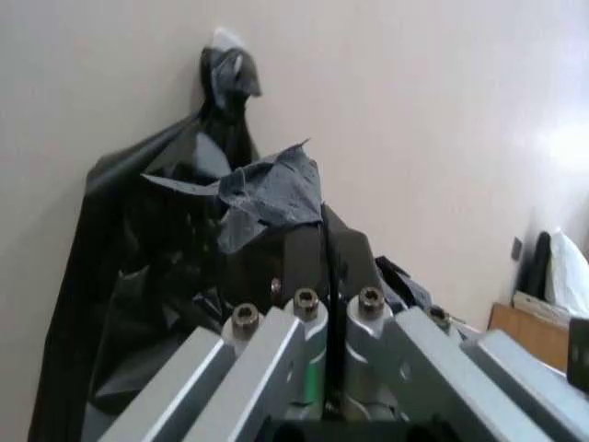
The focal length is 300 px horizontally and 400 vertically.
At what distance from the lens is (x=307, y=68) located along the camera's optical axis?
0.52 meters

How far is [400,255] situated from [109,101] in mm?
725

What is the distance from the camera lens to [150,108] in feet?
1.21

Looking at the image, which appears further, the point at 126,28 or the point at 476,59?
the point at 476,59

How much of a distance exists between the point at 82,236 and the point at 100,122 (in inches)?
4.02

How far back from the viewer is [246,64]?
40.0 centimetres

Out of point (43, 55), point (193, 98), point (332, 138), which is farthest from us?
point (332, 138)

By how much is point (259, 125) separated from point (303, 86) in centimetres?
10.5

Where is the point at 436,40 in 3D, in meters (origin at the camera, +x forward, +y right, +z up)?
(0.774, 0.377, 0.360)

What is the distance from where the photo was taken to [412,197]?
0.82 metres

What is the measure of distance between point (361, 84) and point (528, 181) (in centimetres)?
139.7

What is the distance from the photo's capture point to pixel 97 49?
324mm

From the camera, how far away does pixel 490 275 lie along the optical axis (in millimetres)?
1362

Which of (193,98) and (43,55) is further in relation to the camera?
(193,98)

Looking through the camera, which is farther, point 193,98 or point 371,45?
point 371,45

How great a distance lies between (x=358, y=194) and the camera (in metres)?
0.66

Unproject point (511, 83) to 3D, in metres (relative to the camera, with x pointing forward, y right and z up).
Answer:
(1.158, 0.858, 0.412)

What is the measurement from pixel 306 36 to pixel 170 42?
9.10 inches

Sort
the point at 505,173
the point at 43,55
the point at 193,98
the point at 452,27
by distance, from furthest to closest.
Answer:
the point at 505,173, the point at 452,27, the point at 193,98, the point at 43,55

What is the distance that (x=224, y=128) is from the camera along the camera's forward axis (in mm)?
389

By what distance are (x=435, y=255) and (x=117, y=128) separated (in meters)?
0.94

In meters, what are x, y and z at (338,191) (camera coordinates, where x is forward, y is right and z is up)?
(0.618, 0.094, 0.049)

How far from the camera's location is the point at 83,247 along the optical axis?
0.30 metres
